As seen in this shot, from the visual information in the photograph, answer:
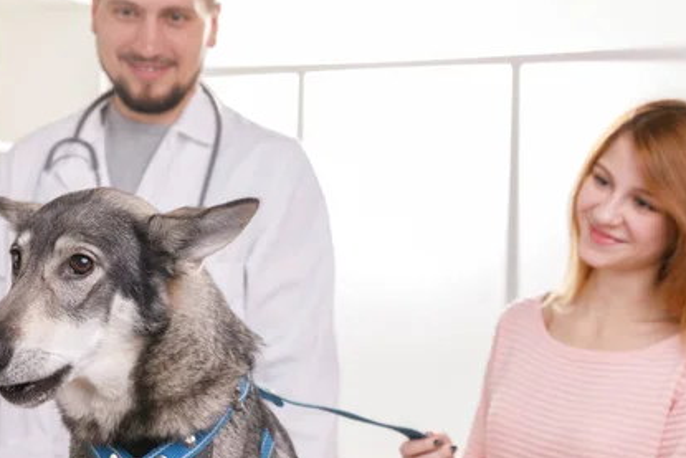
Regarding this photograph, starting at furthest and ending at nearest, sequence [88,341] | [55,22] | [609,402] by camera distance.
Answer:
[55,22], [609,402], [88,341]

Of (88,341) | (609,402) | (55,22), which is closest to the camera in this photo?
(88,341)

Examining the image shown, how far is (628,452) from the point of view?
2471 millimetres

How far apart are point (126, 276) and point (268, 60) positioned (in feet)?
13.5

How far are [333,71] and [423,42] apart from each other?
0.42 metres

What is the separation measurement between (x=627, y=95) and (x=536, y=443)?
8.39 feet

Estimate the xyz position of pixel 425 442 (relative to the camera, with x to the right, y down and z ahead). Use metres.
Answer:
(0.15, 0.37, 2.15)

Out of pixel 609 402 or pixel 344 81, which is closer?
pixel 609 402

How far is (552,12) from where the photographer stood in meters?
5.00

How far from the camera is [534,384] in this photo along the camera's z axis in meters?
2.66

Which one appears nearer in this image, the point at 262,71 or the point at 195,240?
the point at 195,240

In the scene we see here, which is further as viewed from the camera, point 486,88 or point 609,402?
point 486,88

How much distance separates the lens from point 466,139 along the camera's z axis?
515cm

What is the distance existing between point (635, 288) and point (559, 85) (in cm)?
247

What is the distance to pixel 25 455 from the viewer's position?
2021mm

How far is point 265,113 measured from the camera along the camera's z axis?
5.56 meters

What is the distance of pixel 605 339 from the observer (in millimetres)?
2633

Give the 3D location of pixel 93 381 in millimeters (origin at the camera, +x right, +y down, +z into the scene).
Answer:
(-319, 194, 1553)

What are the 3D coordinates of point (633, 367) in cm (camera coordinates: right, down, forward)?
(60, 29, 253)

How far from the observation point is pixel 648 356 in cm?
254

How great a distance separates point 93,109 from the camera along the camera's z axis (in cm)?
203

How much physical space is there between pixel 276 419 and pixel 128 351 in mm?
313

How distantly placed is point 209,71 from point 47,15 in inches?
40.1
